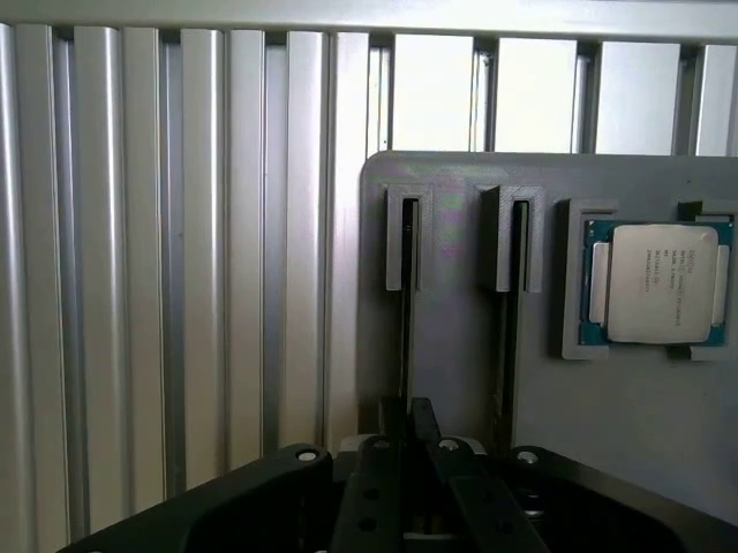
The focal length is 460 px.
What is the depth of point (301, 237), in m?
0.177
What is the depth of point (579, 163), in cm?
16.7
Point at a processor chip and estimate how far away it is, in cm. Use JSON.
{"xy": [654, 277], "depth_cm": 15.6}
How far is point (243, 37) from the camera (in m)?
0.170
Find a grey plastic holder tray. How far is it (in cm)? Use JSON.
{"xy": [644, 414], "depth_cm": 17.5}
